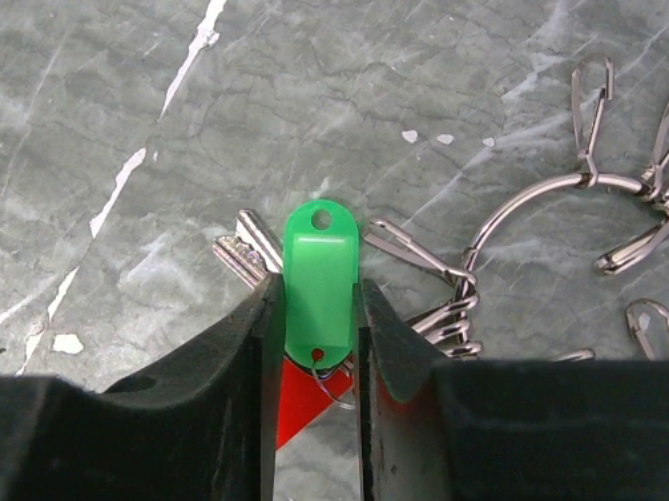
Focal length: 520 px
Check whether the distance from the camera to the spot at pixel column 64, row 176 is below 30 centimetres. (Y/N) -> Y
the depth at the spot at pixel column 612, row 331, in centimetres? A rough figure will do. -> Estimated at 16 centimetres.
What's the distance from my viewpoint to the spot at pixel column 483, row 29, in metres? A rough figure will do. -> The depth is 0.15 metres.
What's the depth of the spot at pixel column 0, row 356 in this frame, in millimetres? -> Depth: 160 millimetres.
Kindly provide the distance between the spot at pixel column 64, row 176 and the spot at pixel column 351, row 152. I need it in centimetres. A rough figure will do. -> Approximately 9 centimetres.
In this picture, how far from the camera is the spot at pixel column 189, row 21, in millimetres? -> Looks like 152 millimetres.
